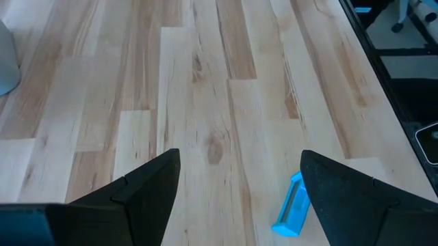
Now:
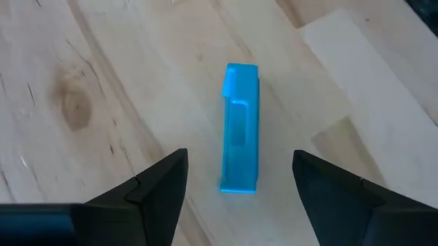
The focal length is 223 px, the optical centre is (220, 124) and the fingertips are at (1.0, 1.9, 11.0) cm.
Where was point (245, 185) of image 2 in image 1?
[293, 229]
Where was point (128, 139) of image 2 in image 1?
[234, 179]
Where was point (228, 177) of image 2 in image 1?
[286, 223]
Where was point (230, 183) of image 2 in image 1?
[286, 225]
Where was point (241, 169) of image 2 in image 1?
[294, 221]
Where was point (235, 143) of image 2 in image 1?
[295, 208]
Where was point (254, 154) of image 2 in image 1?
[303, 217]
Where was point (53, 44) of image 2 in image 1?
[214, 116]
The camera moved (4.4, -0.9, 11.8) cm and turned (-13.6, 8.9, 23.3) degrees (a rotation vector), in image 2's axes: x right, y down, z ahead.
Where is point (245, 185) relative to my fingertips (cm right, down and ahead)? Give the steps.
In image 1: (293, 229)
Lens distortion: small
Corrected for the turn = (293, 229) rotated by (13.6, -8.9, -23.3) degrees = (275, 142)
Shift in y = 142 − 185 = -43 px
Pixels from centre = 142 − 124 = 18 px
Depth = (focal length × move down − pixels from centre × move ahead) / shift = (223 × (-0.9) − 18 × 11.8) / (-43) = (-200.7 − 212.4) / (-43) = -413.1 / (-43) = 9.6 cm
Right of the camera = (x − centre x) × depth / focal length = (245 − 220) × 9.6 / 223 = 1.1 cm
Down from the camera = (y − centre y) × depth / focal length = (185 − 124) × 9.6 / 223 = 2.6 cm
From the fingertips = (right, down, depth) − fingertips = (1.1, 2.6, 9.6) − (1.0, 1.9, 11.0) = (0.1, 0.7, -1.4) cm
Would the fingertips close on that exact spot? yes
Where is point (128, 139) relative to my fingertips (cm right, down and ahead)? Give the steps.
In image 1: (234, 179)
Lens distortion: small
Corrected for the turn = (234, 179) rotated by (13.6, -8.9, -23.3) degrees = (210, 123)
Shift in x = 210 − 128 = 82 px
Pixels from centre = 210 − 220 = -10 px
Depth = (focal length × move right − pixels from centre × move ahead) / shift = (223 × 4.4 − (-10) × 11.8) / 82 = (981.2 − (-118)) / 82 = 1099.2 / 82 = 13.4 cm
Right of the camera = (x − centre x) × depth / focal length = (128 − 220) × 13.4 / 223 = -5.5 cm
Down from the camera = (y − centre y) × depth / focal length = (139 − 124) × 13.4 / 223 = 0.9 cm
From the fingertips = (right, down, depth) − fingertips = (-5.5, 0.9, 13.4) − (1.0, 1.9, 11.0) = (-6.5, -1.0, 2.4) cm
Would the fingertips close on that exact spot? no
